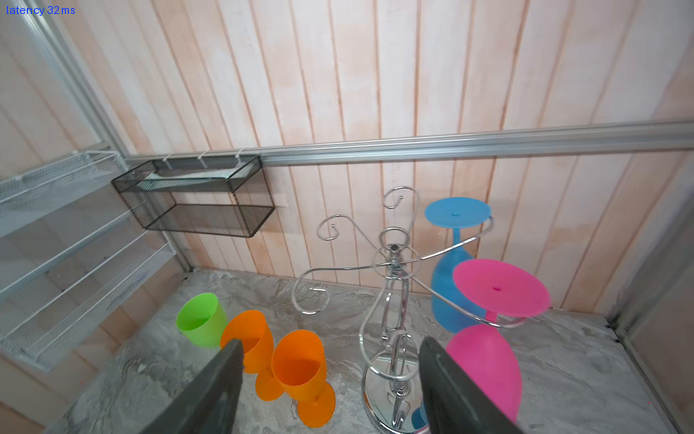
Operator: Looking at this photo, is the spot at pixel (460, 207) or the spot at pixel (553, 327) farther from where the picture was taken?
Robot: The spot at pixel (553, 327)
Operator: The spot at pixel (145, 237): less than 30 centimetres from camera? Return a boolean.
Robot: False
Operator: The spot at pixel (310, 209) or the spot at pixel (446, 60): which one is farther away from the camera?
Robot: The spot at pixel (310, 209)
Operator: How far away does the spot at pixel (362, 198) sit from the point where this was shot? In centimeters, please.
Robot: 56.9 centimetres
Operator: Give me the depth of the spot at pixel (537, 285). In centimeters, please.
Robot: 22.4 centimetres
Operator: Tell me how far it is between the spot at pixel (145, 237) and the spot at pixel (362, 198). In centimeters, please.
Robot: 61.0 centimetres
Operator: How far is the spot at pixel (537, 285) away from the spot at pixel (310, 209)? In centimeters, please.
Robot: 47.7 centimetres
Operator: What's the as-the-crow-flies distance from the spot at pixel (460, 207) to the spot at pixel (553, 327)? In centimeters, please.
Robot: 42.4 centimetres
